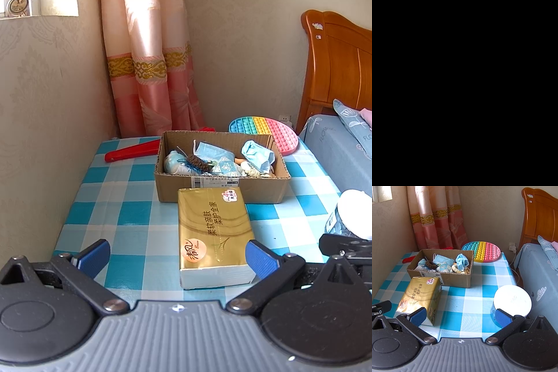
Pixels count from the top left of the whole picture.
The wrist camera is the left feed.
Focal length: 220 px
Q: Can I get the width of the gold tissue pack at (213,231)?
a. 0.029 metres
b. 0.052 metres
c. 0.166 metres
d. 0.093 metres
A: d.
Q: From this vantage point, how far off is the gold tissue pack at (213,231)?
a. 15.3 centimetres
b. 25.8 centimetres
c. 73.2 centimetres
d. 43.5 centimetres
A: b.
